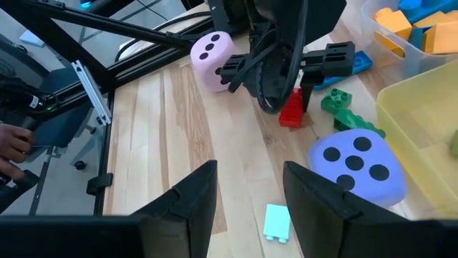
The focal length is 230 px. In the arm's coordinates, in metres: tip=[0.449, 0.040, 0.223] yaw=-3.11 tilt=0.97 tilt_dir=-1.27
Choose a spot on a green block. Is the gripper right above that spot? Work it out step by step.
Green block: at (336, 101)
Spot straight below the gripper: (303, 236)
Gap right in the image ≈ 0.078 m
Gap up in the image ≈ 0.175 m
Image right, in the arm's axes = (cos(yaw), sin(yaw)) = (cos(-3.11), sin(-3.11)) = (-1.000, -0.032)
Image up, in the arm's axes = (-sin(yaw), cos(yaw)) = (0.032, -1.000)
Move = gap right · image right + gap up · image up = 0.078 · (-1.000, -0.032) + 0.175 · (0.032, -1.000) = (-0.072, -0.177) m
Goal = tip + move = (0.449, 0.040) + (-0.072, -0.177) = (0.377, -0.137) m
Distance to move = √((-0.072)² + (-0.177)²) = 0.191 m
Lined up (within 0.02 m)? 0.191 ≥ 0.02, so no
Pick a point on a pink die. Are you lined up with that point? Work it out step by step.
Pink die: at (213, 49)
Spot straight below the gripper: (303, 236)
Gap right in the image ≈ -0.095 m
Gap up in the image ≈ 0.290 m
Image right, in the arm's axes = (cos(yaw), sin(yaw)) = (cos(-3.11), sin(-3.11)) = (-1.000, -0.032)
Image up, in the arm's axes = (-sin(yaw), cos(yaw)) = (0.032, -1.000)
Move = gap right · image right + gap up · image up = -0.095 · (-1.000, -0.032) + 0.290 · (0.032, -1.000) = (0.104, -0.287) m
Goal = tip + move = (0.449, 0.040) + (0.104, -0.287) = (0.553, -0.247) m
Distance to move = √(0.104² + (-0.287)²) = 0.305 m
Lined up (within 0.02 m)? 0.305 ≥ 0.02, so no
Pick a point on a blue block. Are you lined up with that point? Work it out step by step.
Blue block: at (363, 61)
Spot straight below the gripper: (303, 236)
Gap right in the image ≈ 0.134 m
Gap up in the image ≈ 0.246 m
Image right, in the arm's axes = (cos(yaw), sin(yaw)) = (cos(-3.11), sin(-3.11)) = (-1.000, -0.032)
Image up, in the arm's axes = (-sin(yaw), cos(yaw)) = (0.032, -1.000)
Move = gap right · image right + gap up · image up = 0.134 · (-1.000, -0.032) + 0.246 · (0.032, -1.000) = (-0.126, -0.250) m
Goal = tip + move = (0.449, 0.040) + (-0.126, -0.250) = (0.323, -0.210) m
Distance to move = √((-0.126)² + (-0.250)²) = 0.280 m
Lined up (within 0.02 m)? 0.280 ≥ 0.02, so no
